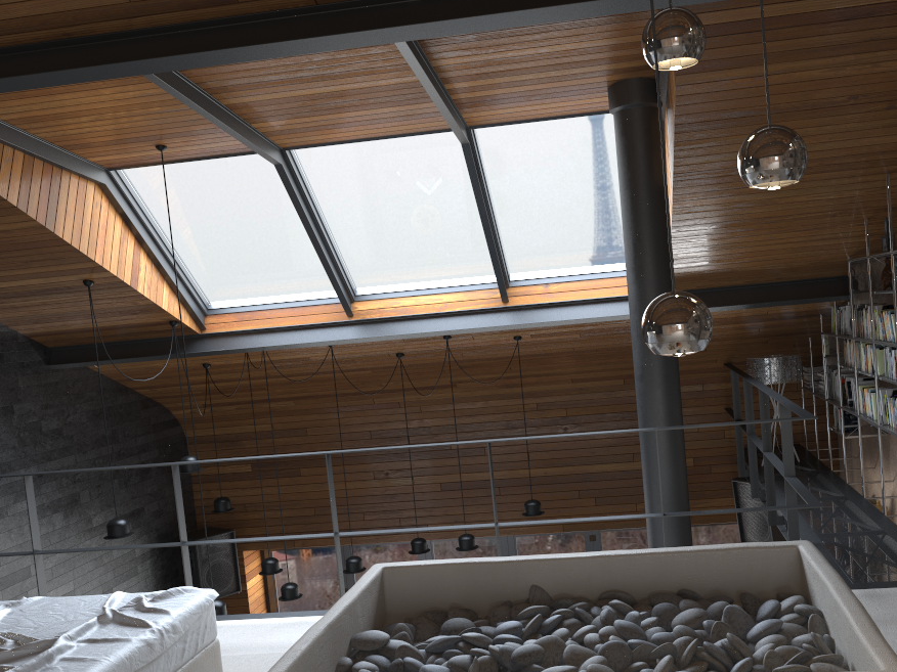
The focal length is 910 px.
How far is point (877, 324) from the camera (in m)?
6.27
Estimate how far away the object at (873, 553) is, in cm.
695.2
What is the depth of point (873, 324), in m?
6.32
